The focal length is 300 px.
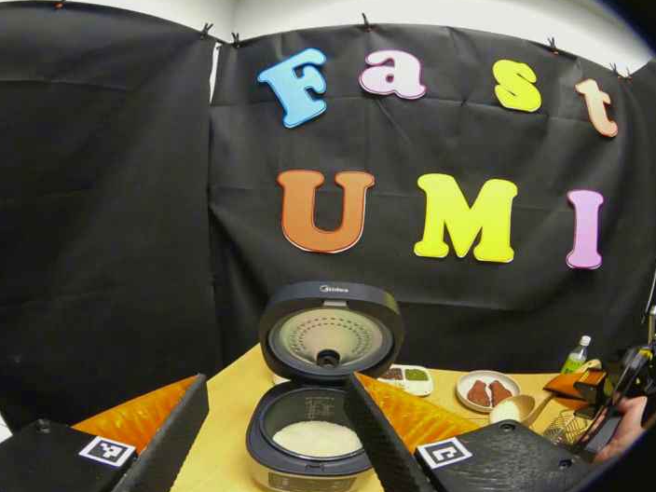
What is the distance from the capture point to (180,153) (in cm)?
92.1

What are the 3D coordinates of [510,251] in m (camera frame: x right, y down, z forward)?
(0.596, 0.015, 0.838)

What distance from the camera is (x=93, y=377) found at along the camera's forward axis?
668mm

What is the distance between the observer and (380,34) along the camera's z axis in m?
0.855

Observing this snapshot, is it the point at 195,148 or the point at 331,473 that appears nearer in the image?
the point at 331,473

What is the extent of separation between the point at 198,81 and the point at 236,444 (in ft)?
4.367

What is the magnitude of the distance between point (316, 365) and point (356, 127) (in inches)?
33.59

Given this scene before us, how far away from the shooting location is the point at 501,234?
843mm

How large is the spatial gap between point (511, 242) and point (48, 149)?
4.605 feet

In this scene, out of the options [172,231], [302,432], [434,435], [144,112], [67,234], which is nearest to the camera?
[434,435]

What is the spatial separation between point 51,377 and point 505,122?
1.752 m

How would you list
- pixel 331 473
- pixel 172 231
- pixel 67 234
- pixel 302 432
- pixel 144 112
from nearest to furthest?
pixel 331 473 → pixel 302 432 → pixel 67 234 → pixel 144 112 → pixel 172 231

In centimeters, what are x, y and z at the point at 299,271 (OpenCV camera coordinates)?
(-9.7, 10.1, 102.3)

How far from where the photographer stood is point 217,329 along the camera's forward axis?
1147mm

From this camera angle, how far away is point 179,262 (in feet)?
3.195

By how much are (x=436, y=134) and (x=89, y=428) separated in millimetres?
1059

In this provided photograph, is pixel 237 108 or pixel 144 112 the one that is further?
pixel 237 108

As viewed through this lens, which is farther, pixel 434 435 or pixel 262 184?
pixel 262 184

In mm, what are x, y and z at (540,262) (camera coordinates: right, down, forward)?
(700, 53, 787)

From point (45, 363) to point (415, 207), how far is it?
1314 millimetres

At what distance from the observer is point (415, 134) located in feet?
2.971

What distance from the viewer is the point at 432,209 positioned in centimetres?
91.1

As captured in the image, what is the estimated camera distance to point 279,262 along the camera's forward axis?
1.039m
